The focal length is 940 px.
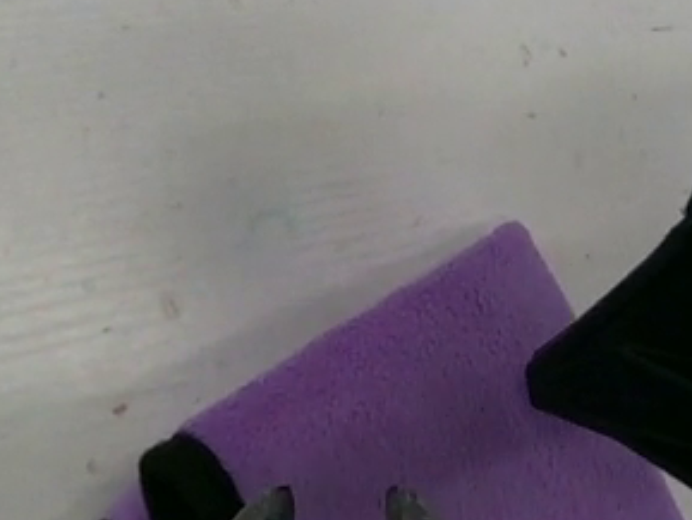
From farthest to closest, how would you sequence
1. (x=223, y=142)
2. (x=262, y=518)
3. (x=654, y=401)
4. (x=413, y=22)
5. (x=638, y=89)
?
(x=638, y=89) → (x=413, y=22) → (x=223, y=142) → (x=654, y=401) → (x=262, y=518)

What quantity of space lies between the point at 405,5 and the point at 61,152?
11.4 cm

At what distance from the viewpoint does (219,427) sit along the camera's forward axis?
203 millimetres

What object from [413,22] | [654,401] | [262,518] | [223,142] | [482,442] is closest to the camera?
[262,518]

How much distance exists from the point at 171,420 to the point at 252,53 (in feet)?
0.339

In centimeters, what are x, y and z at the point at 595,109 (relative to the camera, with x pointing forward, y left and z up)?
(31.2, -8.3, 5.0)

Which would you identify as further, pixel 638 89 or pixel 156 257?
pixel 638 89

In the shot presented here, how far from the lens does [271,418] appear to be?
0.210m

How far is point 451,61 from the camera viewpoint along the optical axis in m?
0.292

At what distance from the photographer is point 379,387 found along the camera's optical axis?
22.4 centimetres

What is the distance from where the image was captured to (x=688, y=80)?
13.08 inches

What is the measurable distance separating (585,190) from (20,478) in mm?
191

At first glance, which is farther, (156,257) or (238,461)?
(156,257)

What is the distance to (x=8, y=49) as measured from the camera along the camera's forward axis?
23.9 cm

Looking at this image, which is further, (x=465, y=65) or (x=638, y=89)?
(x=638, y=89)

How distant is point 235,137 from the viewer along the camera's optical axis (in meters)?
0.258

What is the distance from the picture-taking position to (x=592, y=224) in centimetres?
30.2

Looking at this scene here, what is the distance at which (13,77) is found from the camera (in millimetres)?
238

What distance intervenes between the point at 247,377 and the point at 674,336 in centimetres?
11.1

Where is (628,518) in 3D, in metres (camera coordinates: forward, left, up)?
(0.255, -0.080, -0.073)

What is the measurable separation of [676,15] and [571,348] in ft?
0.584

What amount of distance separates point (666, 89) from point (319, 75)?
0.432ft

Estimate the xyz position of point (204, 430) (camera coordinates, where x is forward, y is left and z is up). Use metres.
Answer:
(0.201, 0.030, -0.037)
